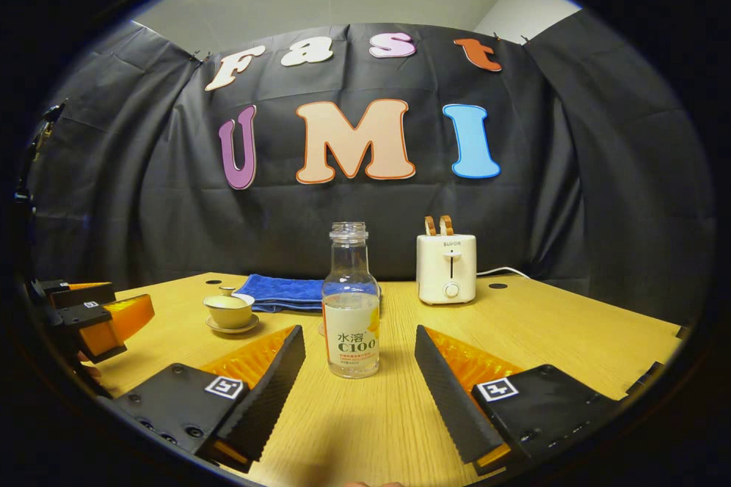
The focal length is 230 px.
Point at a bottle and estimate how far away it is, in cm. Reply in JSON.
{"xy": [351, 306], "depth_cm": 21.7}
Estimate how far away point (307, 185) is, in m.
0.70
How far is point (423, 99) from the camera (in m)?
0.66
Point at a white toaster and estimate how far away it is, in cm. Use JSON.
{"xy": [447, 268], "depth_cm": 45.3}
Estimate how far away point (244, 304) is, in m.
0.33
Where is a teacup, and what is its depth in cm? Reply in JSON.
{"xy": [229, 312], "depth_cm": 29.3}
